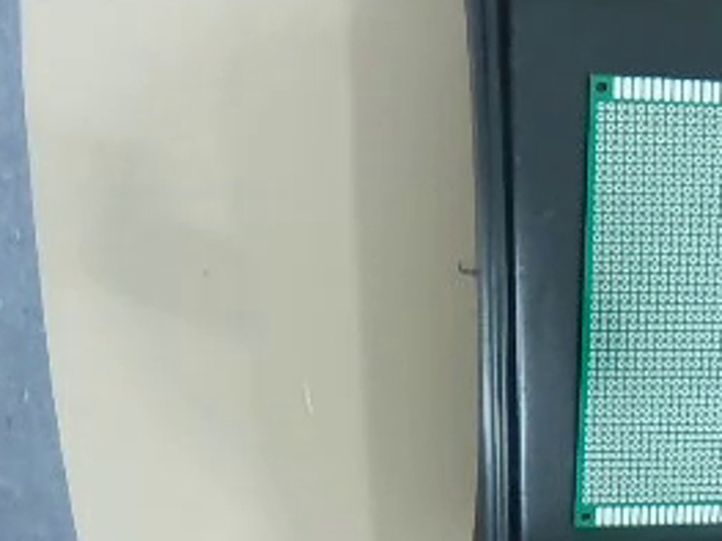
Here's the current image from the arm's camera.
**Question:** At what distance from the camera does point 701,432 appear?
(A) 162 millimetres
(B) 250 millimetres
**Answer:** (B) 250 millimetres

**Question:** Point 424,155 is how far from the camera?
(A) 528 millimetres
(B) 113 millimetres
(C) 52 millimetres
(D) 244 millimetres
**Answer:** (D) 244 millimetres

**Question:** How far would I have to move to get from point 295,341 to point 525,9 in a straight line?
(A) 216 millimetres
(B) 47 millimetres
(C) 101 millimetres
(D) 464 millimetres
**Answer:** (C) 101 millimetres

